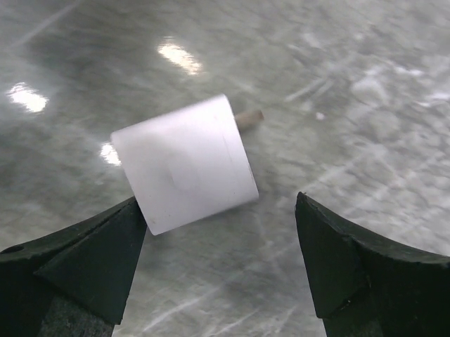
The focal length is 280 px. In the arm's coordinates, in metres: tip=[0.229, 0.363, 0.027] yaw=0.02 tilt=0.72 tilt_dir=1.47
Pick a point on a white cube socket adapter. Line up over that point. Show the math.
White cube socket adapter: pixel (183, 157)
Going straight down, the gripper lands at: (220, 201)
Gap right in the image ≈ -0.017 m
Gap up in the image ≈ 0.027 m
Image right, in the arm's axes = (cos(yaw), sin(yaw)) = (cos(0.02), sin(0.02)) = (1.000, 0.020)
Image up, in the arm's axes = (-sin(yaw), cos(yaw)) = (-0.020, 1.000)
Move = gap right · image right + gap up · image up = -0.017 · (1.000, 0.020) + 0.027 · (-0.020, 1.000) = (-0.018, 0.027) m
Target = tip + move = (0.229, 0.363) + (-0.018, 0.027) = (0.211, 0.390) m
Distance to move = √((-0.018)² + 0.027²) = 0.032 m
Already lined up (within 0.02 m)? 0.032 ≥ 0.02, so no
